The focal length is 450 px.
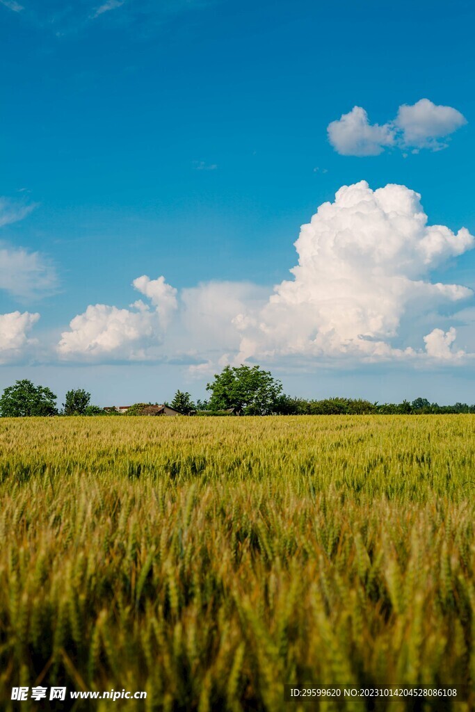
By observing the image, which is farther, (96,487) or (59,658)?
(96,487)

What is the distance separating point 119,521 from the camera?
1.53m

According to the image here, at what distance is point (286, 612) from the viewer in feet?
2.77

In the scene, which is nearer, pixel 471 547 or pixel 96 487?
pixel 471 547

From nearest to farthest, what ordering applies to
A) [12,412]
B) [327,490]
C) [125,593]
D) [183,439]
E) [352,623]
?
[352,623]
[125,593]
[327,490]
[183,439]
[12,412]

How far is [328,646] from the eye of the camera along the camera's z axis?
2.27 feet

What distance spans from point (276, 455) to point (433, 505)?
2.39 metres

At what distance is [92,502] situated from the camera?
172cm

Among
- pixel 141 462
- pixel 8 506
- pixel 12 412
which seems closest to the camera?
pixel 8 506

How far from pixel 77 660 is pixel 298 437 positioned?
574 cm

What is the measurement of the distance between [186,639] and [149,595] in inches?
15.5

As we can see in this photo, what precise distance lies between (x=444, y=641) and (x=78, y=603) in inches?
29.5

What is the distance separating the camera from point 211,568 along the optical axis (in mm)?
1273

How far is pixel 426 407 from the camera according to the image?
3891 cm

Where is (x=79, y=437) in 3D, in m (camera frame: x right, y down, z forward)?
(-2.42, 1.24, 6.91)

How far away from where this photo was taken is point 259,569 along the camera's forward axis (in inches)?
47.9

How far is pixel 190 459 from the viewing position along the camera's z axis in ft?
14.3

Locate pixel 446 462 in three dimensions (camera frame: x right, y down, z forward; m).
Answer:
(1.96, 1.00, 4.22)

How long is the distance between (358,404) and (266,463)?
120 feet

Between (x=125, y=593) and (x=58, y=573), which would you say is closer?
(x=58, y=573)

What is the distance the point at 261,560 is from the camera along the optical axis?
138cm

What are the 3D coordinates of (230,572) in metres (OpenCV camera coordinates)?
(-0.02, 0.59, 1.23)

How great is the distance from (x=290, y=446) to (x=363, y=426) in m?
4.90
